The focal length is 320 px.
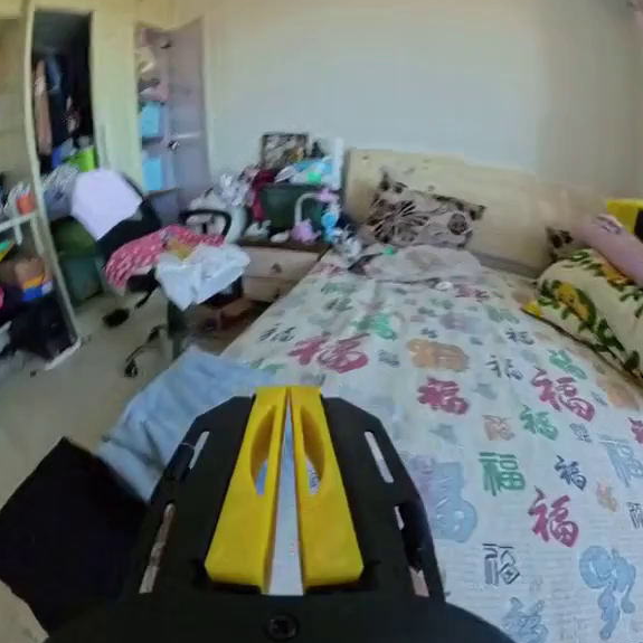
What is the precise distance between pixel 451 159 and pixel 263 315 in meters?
1.72

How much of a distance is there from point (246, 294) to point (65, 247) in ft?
5.02

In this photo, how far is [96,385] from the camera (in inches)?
62.97

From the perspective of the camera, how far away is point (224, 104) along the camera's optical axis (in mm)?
2293

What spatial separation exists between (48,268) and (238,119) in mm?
1907

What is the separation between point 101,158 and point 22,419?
2000 mm

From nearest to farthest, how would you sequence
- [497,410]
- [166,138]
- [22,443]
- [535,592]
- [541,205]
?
1. [535,592]
2. [497,410]
3. [22,443]
4. [541,205]
5. [166,138]

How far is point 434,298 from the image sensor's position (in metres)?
1.34

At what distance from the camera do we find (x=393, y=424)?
2.143 feet

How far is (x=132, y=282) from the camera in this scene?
3.957 feet

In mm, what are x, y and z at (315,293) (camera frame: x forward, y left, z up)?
(1323, 23, 117)

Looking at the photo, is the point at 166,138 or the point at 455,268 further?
the point at 166,138

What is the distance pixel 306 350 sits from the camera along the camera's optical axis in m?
0.90

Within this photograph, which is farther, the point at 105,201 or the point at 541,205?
the point at 541,205

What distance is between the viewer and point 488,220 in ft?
6.26

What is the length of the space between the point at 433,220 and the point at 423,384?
4.370 feet

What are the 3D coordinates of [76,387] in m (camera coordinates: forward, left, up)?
(1.576, 1.543, -0.359)

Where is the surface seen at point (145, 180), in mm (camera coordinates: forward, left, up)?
(2512, 1561, 1368)

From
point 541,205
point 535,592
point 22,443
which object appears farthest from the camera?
point 541,205

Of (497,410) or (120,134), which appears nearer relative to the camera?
(497,410)

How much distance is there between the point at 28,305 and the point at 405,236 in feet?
8.71

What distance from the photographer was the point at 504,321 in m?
1.18

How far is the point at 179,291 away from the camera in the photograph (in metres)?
1.20
